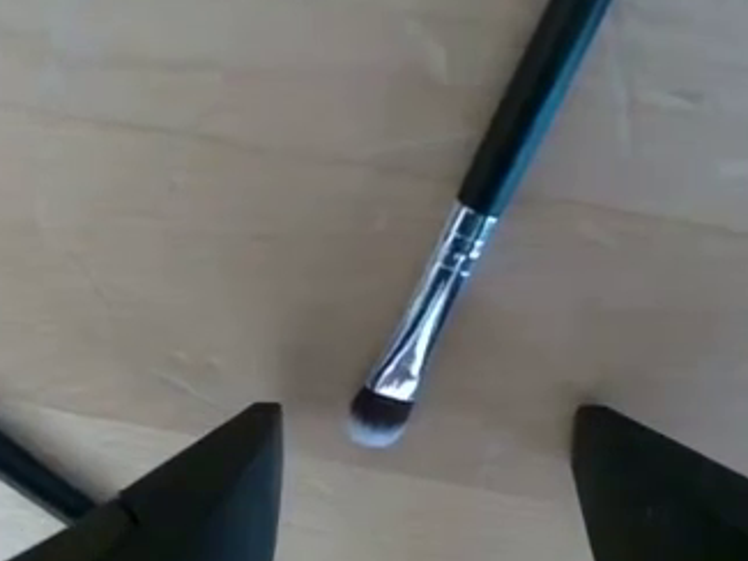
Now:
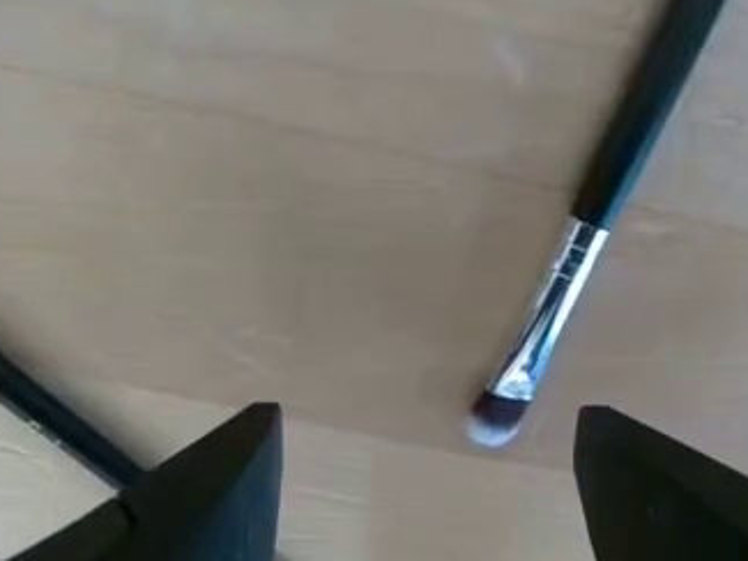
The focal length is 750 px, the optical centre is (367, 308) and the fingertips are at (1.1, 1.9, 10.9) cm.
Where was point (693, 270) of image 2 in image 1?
[652, 272]
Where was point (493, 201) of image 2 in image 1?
[416, 204]
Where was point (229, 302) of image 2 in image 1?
[149, 321]
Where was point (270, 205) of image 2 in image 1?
[186, 220]
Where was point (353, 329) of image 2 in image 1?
[278, 346]
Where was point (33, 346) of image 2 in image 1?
out of view
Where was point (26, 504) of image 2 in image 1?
out of view
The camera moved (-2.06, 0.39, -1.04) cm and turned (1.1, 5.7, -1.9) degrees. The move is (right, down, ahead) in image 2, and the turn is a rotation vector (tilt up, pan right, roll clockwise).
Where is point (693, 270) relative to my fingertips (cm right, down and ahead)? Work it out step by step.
In image 1: (652, 272)
Lens distortion: small
Corrected for the turn = (652, 272) rotated by (-1.1, -5.7, 1.9) degrees = (570, 295)
Disparity in x = 570 − 693 = -123 px
Pixels from centre = 570 − 367 = 203 px
Depth = (focal length × move right − pixels from centre × move ahead) / disparity = (750 × (-2.06) − 203 × (-1.04)) / (-123) = (-1545 − (-211.12)) / (-123) = -1333.88 / (-123) = 10.8 cm
Right of the camera = (x − centre x) × depth / focal length = (693 − 367) × 10.8 / 750 = 4.7 cm
Down from the camera = (y − centre y) × depth / focal length = (270 − 308) × 10.8 / 750 = -0.5 cm
From the fingertips = (right, down, depth) − fingertips = (4.7, -0.5, 10.8) − (1.1, 1.9, 10.9) = (3.6, -2.4, -0.1) cm
Is that point where the fingertips would close? no
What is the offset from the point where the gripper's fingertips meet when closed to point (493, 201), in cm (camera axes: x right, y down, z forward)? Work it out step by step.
In image 1: (416, 204)
Lens distortion: small
Corrected for the turn = (416, 204) rotated by (-1.1, -5.7, 1.9) degrees = (344, 219)
Disparity in x = 344 − 493 = -149 px
Pixels from centre = 344 − 367 = -23 px
Depth = (focal length × move right − pixels from centre × move ahead) / disparity = (750 × (-2.06) − (-23) × (-1.04)) / (-149) = (-1545 − 23.92) / (-149) = -1568.92 / (-149) = 10.5 cm
Right of the camera = (x − centre x) × depth / focal length = (493 − 367) × 10.5 / 750 = 1.8 cm
Down from the camera = (y − centre y) × depth / focal length = (201 − 308) × 10.5 / 750 = -1.5 cm
From the fingertips = (right, down, depth) − fingertips = (1.8, -1.5, 10.5) − (1.1, 1.9, 10.9) = (0.7, -3.4, -0.4) cm
Is that point where the fingertips would close? no
